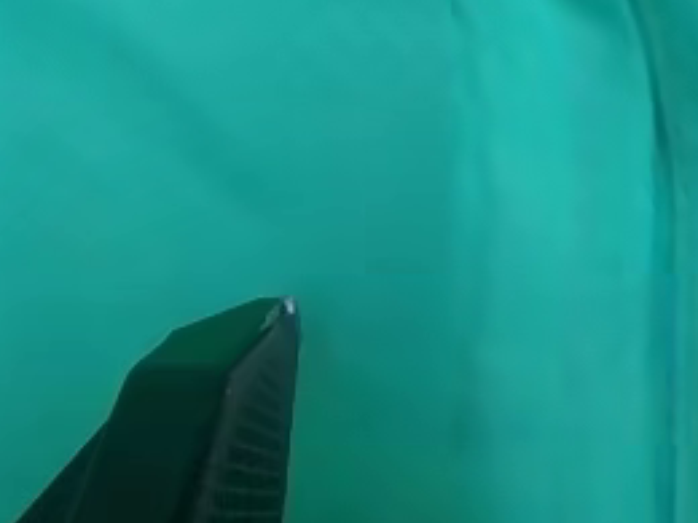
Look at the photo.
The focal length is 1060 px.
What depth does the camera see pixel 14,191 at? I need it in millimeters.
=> 120 mm
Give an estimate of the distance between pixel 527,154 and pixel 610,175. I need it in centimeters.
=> 0.9 cm
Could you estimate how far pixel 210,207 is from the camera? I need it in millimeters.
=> 116 mm
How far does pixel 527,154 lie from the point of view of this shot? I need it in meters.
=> 0.107 m
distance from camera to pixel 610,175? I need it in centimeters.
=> 10.4 cm
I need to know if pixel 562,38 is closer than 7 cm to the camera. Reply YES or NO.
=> NO
